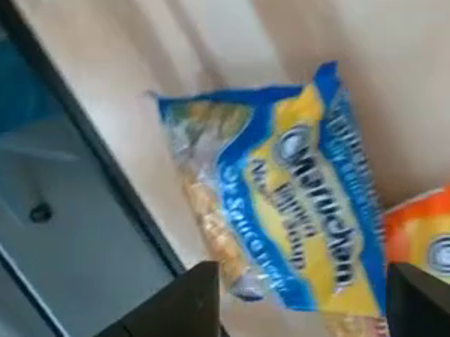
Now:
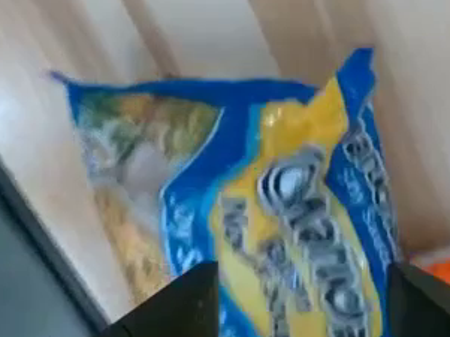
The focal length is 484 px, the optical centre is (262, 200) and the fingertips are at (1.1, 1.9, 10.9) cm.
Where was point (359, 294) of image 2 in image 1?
[345, 220]
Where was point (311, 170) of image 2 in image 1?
[300, 138]
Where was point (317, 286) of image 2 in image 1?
[316, 216]
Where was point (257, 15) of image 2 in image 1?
[274, 46]
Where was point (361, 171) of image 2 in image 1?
[341, 140]
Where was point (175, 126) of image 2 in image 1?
[224, 120]
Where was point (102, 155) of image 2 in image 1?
[180, 142]
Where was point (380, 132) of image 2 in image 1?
[361, 116]
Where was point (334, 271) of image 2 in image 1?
[326, 205]
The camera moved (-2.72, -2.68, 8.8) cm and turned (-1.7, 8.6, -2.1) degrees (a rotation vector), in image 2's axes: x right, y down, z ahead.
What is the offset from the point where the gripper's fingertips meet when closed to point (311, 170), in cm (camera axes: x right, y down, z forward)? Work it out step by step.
In image 1: (300, 138)
Lens distortion: small
With the camera's turn undone = (300, 138) rotated by (1.7, -8.6, 2.1) degrees = (230, 123)
Disparity in x = 230 − 311 = -81 px
Pixels from centre = 230 − 262 = -32 px
Depth = (focal length × move right − pixels from centre × move ahead) ÷ disparity = (484 × (-2.72) − (-32) × 8.8) ÷ (-81) = (-1316.48 − (-281.6)) ÷ (-81) = -1034.88 ÷ (-81) = 12.8 cm
Right of the camera = (x − centre x) × depth ÷ focal length = (311 − 262) × 12.8 ÷ 484 = 1.3 cm
Down from the camera = (y − centre y) × depth ÷ focal length = (170 − 200) × 12.8 ÷ 484 = -0.8 cm
Offset = (right, down, depth) − fingertips = (1.3, -0.8, 12.8) − (1.1, 1.9, 10.9) = (0.2, -2.7, 1.9) cm
Would closing now pinch that exact spot? no
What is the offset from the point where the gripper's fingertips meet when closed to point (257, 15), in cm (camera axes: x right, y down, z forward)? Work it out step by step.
In image 1: (274, 46)
Lens distortion: small
With the camera's turn undone = (274, 46) rotated by (1.7, -8.6, 2.1) degrees = (207, 28)
Disparity in x = 207 − 257 = -50 px
Pixels from centre = 207 − 262 = -55 px
Depth = (focal length × move right − pixels from centre × move ahead) ÷ disparity = (484 × (-2.72) − (-55) × 8.8) ÷ (-50) = (-1316.48 − (-484)) ÷ (-50) = -832.48 ÷ (-50) = 16.6 cm
Right of the camera = (x − centre x) × depth ÷ focal length = (257 − 262) × 16.6 ÷ 484 = -0.2 cm
Down from the camera = (y − centre y) × depth ÷ focal length = (15 − 200) × 16.6 ÷ 484 = -6.3 cm
Offset = (right, down, depth) − fingertips = (-0.2, -6.3, 16.6) − (1.1, 1.9, 10.9) = (-1.3, -8.2, 5.7) cm
Would closing now pinch that exact spot? no
